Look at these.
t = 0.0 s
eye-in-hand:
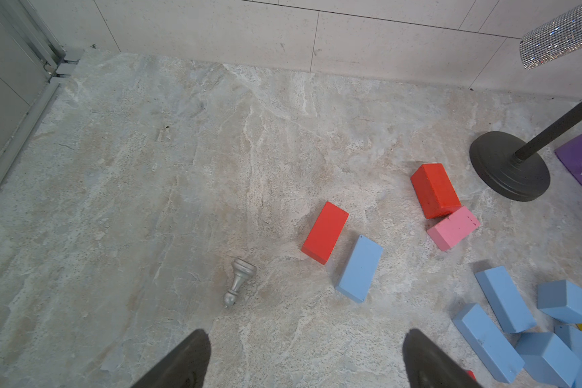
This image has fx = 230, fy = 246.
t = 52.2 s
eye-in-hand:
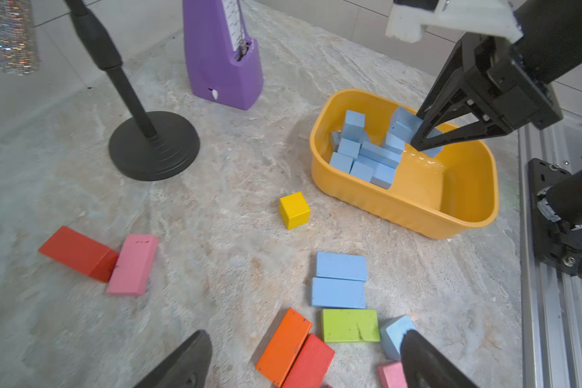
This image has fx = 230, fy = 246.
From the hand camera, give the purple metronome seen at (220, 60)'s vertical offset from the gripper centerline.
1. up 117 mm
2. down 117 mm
1
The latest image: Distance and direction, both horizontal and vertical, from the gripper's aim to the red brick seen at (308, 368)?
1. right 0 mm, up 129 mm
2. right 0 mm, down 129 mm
2
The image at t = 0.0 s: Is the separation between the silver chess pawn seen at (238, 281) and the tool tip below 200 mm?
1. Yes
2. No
1
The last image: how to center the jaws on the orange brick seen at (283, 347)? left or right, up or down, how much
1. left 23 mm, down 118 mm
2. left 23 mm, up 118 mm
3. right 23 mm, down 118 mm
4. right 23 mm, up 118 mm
1
